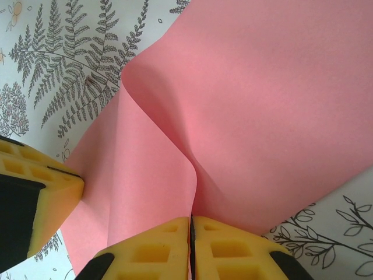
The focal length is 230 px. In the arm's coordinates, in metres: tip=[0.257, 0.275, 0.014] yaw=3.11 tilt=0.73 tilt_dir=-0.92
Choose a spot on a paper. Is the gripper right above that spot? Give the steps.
Paper: at (261, 117)
Where the gripper would land: (194, 224)
Offset right in the image ≈ 0.030 m
Offset up in the image ≈ 0.042 m
Image right, in the arm's axes = (cos(yaw), sin(yaw)) = (cos(3.11), sin(3.11)) = (-1.000, 0.032)
Image up, in the arm's axes = (-sin(yaw), cos(yaw)) = (-0.032, -1.000)
Move = offset right · image right + offset up · image up = 0.030 · (-1.000, 0.032) + 0.042 · (-0.032, -1.000) = (-0.031, -0.041) m
Target = tip + move = (0.257, 0.275) + (-0.031, -0.041) = (0.226, 0.234) m
Length of the move = √((-0.031)² + (-0.041)²) = 0.051 m
Lined up (within 0.02 m)? 0.051 ≥ 0.02, so no
